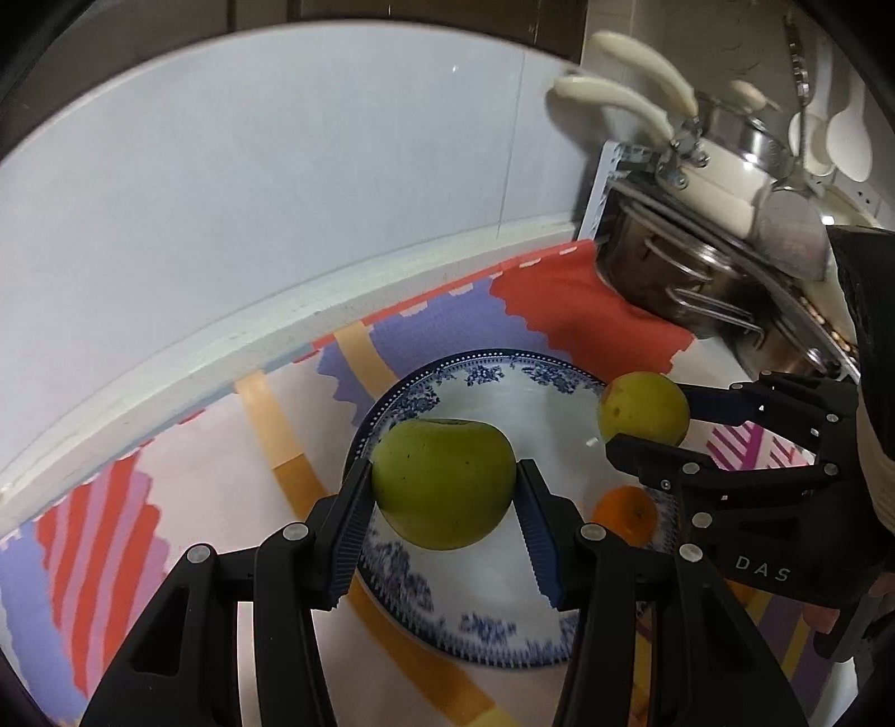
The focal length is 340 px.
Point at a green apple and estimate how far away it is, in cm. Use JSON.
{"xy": [442, 475], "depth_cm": 9.2}
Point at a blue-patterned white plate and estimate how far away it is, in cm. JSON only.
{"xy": [474, 602], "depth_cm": 15.5}
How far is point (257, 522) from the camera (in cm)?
17.6
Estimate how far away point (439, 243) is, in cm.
29.1
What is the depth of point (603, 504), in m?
0.174
